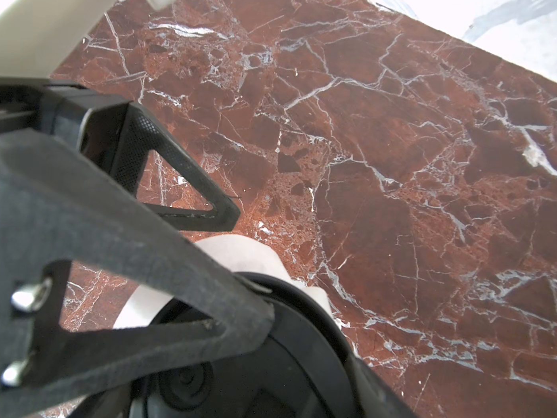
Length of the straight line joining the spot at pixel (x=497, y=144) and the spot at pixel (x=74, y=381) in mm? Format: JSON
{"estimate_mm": 423}

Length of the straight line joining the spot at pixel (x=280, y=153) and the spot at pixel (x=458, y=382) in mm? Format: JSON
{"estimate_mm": 269}

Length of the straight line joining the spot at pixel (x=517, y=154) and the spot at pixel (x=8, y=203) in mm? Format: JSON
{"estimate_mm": 433}

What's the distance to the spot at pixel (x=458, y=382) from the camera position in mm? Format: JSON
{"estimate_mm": 262}

